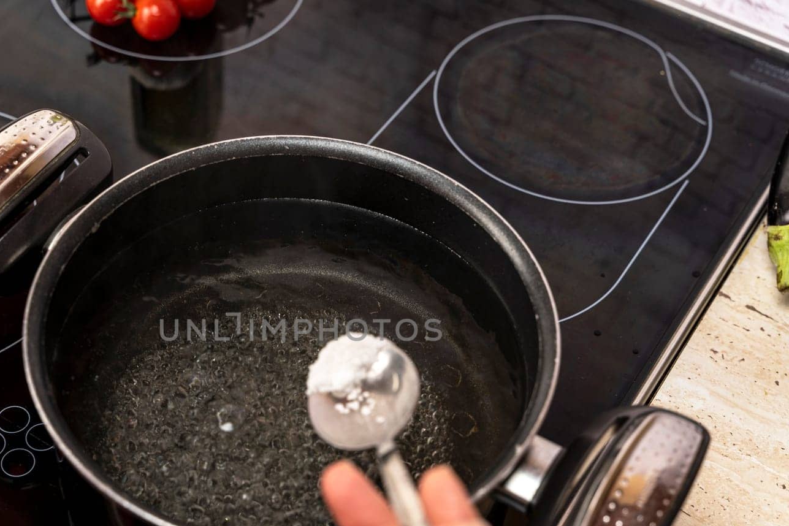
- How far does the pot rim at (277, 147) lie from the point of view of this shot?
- Estimated at 600 millimeters.
